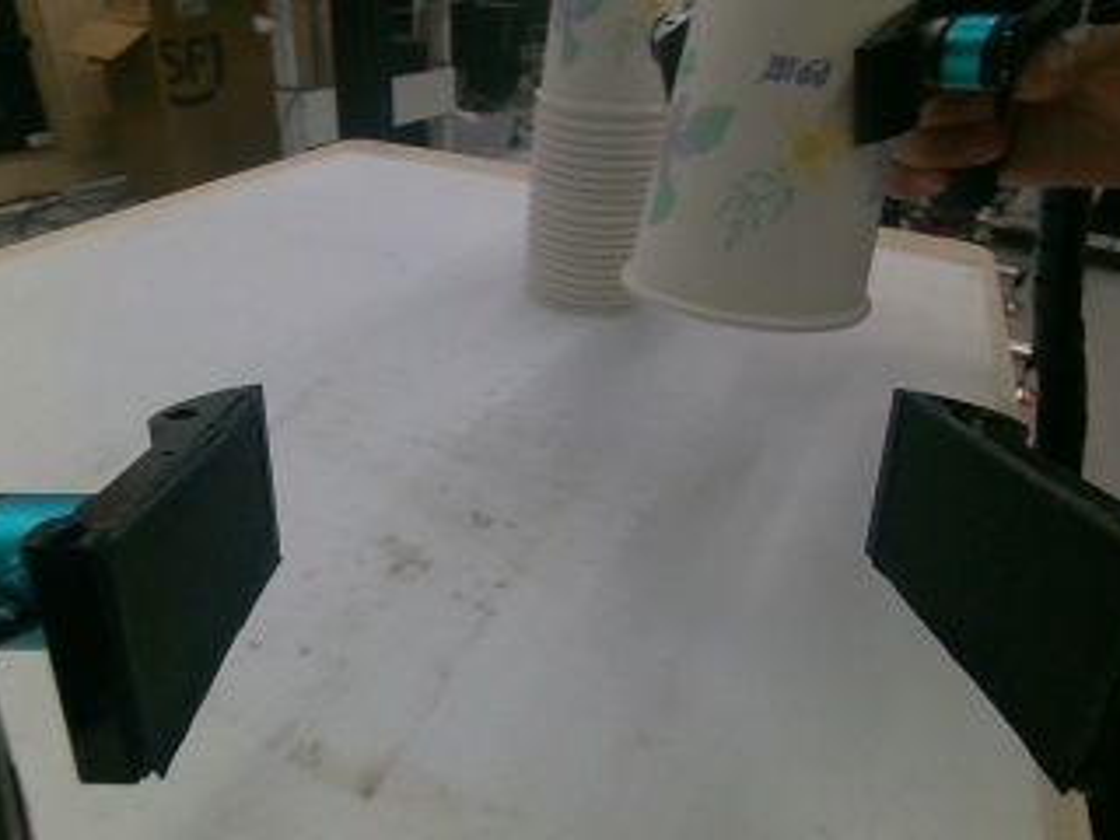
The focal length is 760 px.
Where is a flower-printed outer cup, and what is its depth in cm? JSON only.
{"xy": [754, 253], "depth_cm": 18.7}
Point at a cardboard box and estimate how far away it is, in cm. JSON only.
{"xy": [180, 50], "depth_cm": 223.6}
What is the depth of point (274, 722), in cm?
18.8
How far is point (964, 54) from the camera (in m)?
0.165
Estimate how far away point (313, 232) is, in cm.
48.9
